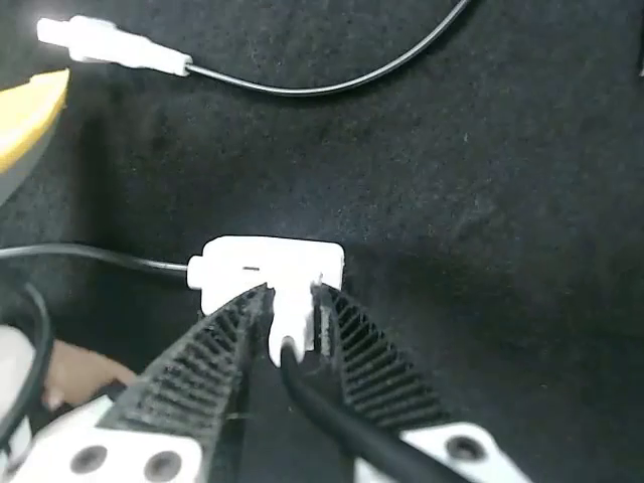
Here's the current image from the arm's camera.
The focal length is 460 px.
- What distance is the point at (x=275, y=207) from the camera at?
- roughly 17.3 centimeters
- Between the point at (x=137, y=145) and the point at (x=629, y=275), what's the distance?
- roughly 18.5 centimeters
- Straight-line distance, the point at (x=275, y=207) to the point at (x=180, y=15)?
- roughly 7.9 centimeters
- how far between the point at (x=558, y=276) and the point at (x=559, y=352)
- roughly 2.8 centimeters
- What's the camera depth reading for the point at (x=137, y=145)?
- roughly 18.0 centimeters
